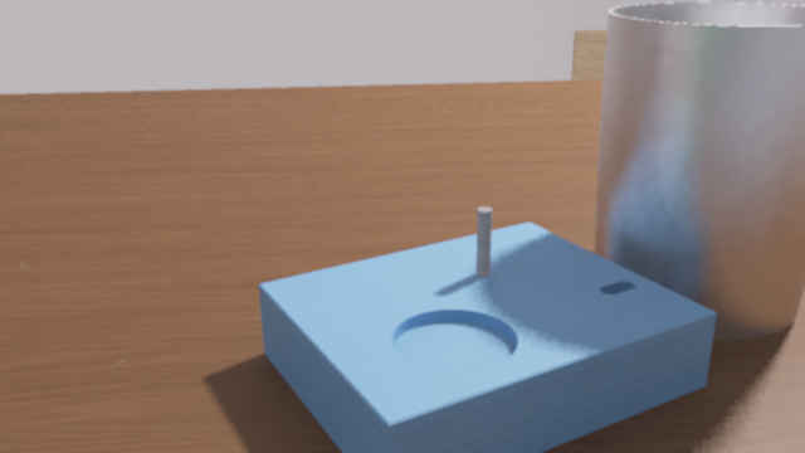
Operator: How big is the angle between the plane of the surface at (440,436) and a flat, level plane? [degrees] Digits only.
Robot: 90
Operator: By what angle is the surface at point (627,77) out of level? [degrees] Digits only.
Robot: 90
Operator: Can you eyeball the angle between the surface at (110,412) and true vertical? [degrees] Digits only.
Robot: 90
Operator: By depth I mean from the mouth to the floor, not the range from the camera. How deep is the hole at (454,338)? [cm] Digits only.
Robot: 0.4
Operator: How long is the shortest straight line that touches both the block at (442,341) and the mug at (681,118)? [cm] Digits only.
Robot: 1.0
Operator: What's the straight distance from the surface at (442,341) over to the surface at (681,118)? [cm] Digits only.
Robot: 10.7
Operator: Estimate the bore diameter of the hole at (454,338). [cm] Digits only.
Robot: 3.7
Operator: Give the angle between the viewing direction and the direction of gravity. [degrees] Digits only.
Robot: 69
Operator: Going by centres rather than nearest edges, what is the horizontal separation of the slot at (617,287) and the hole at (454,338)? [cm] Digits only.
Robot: 6.5
